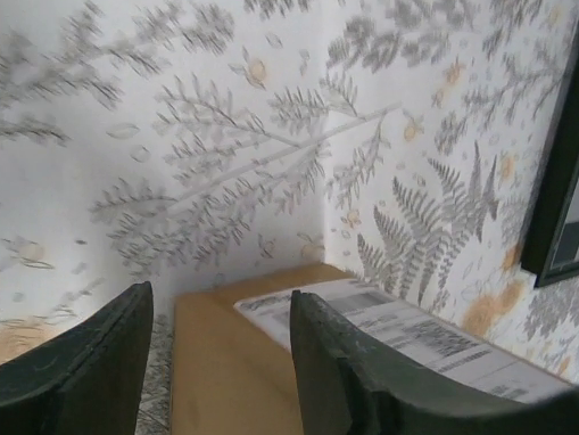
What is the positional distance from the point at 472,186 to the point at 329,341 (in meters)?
0.261

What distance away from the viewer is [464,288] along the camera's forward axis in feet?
1.206

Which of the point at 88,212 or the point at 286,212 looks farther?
the point at 286,212

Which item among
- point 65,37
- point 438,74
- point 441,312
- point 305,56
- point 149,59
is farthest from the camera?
point 441,312

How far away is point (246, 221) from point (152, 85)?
0.248 ft

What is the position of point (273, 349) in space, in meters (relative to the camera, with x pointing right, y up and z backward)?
(-0.006, -0.047, -0.175)

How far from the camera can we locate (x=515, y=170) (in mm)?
361

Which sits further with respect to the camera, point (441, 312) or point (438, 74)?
point (441, 312)

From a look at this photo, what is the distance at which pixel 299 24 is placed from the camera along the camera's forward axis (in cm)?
21.6

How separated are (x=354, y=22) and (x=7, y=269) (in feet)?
0.604

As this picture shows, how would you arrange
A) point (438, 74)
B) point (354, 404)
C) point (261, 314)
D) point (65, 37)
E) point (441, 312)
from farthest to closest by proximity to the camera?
1. point (441, 312)
2. point (438, 74)
3. point (261, 314)
4. point (65, 37)
5. point (354, 404)

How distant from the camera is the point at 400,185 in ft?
0.950

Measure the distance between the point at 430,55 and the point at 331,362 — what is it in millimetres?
220

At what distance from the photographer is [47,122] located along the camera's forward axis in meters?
0.163

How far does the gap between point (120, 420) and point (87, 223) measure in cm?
10.6

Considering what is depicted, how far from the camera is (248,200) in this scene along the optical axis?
0.227 meters

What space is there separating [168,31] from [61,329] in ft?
0.407

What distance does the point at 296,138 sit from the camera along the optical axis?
23.3 cm

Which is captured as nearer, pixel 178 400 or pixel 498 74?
pixel 178 400

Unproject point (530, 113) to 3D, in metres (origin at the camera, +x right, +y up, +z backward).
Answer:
(0.159, 0.069, -0.350)

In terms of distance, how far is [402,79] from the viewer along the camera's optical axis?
0.265 meters

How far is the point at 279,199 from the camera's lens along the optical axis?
23.7 cm

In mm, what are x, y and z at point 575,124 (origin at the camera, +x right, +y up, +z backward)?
(195, 63, -365)
